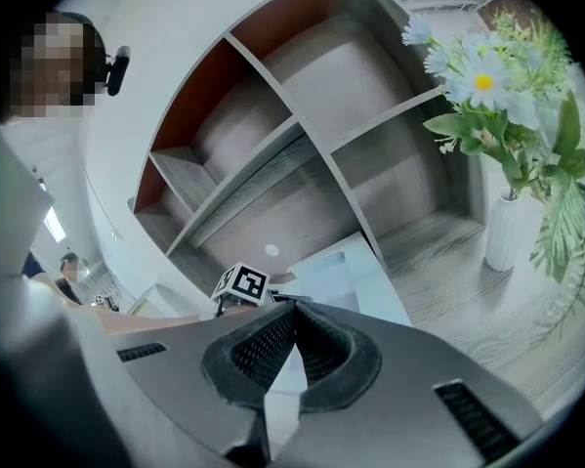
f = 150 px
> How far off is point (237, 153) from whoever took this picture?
34.9 centimeters
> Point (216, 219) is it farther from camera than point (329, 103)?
yes
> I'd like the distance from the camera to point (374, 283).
22.5 centimeters
